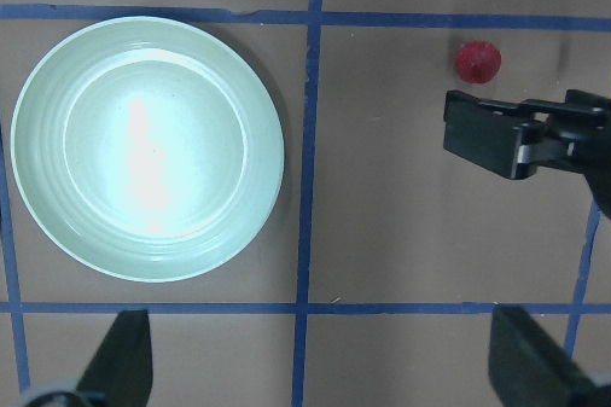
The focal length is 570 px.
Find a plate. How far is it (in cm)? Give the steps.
Location: (147, 256)
Endpoints: (10, 149), (284, 149)
Span in the image = 284 - 10 = 274 px
Actual span ~ 19.7 cm
Depth = focal length * actual span / span in the image = 570 * 19.7 / 274 = 41.0 cm
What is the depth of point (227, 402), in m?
0.500
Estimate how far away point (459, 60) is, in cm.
41.1
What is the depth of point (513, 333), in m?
0.130
